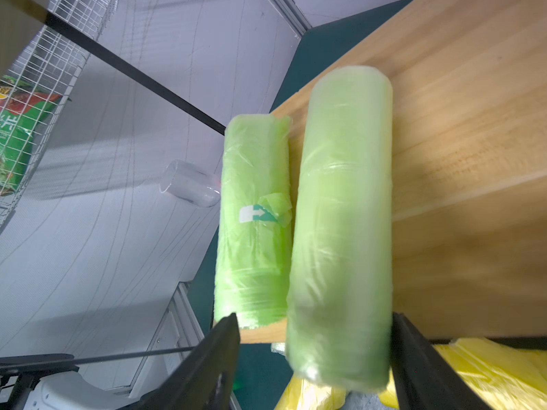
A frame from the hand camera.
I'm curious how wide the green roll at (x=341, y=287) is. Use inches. Just about 1.7 in.
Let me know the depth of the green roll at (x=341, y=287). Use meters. Approximately 0.092 m.
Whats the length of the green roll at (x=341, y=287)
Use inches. Maybe 5.4 in.
